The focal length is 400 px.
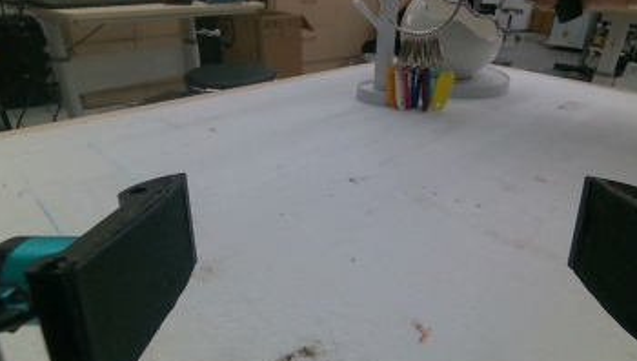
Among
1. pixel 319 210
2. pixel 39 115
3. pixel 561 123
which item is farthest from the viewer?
pixel 39 115

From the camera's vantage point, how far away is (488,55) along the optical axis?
487 millimetres

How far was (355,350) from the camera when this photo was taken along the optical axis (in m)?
0.162

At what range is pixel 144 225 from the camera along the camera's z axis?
69 millimetres

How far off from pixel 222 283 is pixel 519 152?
283mm

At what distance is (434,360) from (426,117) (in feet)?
1.013

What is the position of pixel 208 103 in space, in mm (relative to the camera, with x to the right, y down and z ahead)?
(-123, -87, 449)

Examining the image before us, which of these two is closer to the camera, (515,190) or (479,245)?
(479,245)

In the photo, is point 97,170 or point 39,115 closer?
point 97,170

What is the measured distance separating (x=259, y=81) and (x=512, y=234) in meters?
1.165

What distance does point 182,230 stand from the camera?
83 mm

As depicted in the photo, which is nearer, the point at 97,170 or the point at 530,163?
the point at 97,170

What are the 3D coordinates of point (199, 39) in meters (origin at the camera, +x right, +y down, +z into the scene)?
(-0.634, -0.756, 2.127)

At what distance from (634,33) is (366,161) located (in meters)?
2.693

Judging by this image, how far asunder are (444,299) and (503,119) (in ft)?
1.007

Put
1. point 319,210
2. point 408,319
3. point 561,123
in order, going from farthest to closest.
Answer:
point 561,123
point 319,210
point 408,319

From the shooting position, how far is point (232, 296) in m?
0.189

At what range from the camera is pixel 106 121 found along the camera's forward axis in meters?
0.391

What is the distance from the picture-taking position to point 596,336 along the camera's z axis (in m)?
0.168

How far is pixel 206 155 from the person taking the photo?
0.326 meters

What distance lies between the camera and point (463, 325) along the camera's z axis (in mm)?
174

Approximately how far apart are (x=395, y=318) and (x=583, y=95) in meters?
0.515

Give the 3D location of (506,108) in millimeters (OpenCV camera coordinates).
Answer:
(229, -87, 463)
